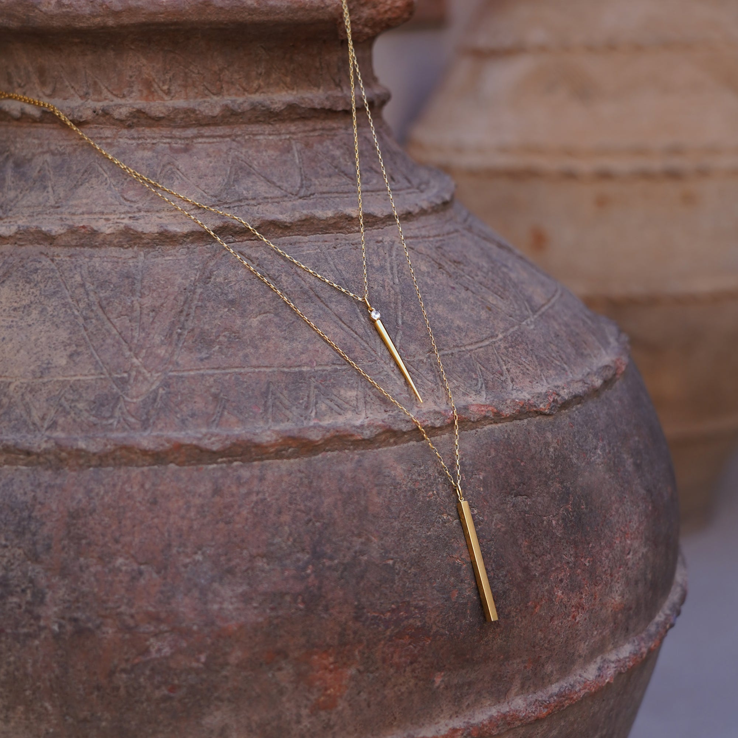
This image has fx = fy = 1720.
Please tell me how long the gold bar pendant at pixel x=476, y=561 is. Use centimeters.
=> 3.7 centimeters.
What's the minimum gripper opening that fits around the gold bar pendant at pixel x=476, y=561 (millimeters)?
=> 3 millimeters.
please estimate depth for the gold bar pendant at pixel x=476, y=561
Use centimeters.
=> 52.3 centimeters.
